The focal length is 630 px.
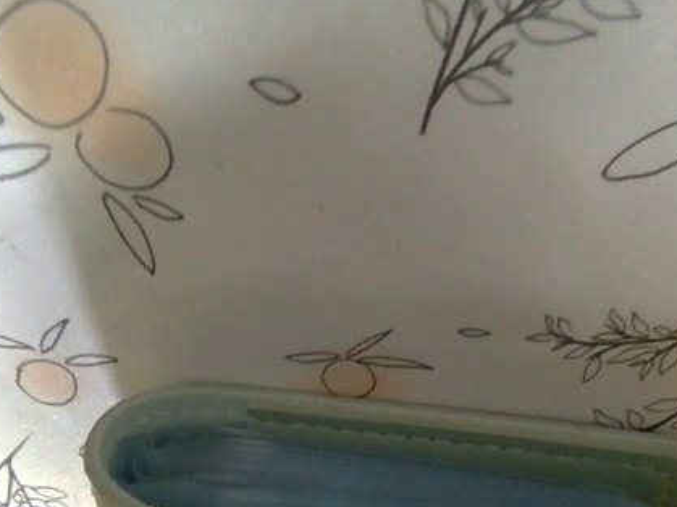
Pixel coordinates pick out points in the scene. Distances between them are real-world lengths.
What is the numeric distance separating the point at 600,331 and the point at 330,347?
32mm

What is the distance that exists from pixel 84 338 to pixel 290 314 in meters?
0.03

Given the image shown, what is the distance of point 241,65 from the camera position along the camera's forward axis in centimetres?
6.2

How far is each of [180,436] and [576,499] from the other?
0.05m

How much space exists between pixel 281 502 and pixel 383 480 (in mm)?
13

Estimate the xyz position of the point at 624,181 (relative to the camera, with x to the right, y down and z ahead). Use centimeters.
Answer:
(2.9, -0.7, 6.2)

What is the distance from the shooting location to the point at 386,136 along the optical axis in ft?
0.21

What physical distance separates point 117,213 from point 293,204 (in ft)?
0.07

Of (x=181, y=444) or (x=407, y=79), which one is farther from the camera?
(x=181, y=444)

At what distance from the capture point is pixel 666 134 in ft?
0.19

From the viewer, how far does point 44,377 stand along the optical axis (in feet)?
0.28

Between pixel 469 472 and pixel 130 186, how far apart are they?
0.177ft

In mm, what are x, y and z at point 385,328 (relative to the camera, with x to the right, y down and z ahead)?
(6, 9, 74)

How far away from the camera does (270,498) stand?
0.08 m

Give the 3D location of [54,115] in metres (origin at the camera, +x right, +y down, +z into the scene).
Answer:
(-0.028, -0.014, 0.067)

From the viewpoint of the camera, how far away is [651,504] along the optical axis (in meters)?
0.08

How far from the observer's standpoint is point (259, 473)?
0.08 meters

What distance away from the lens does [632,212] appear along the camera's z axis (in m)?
0.06

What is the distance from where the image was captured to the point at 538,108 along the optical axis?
0.195ft
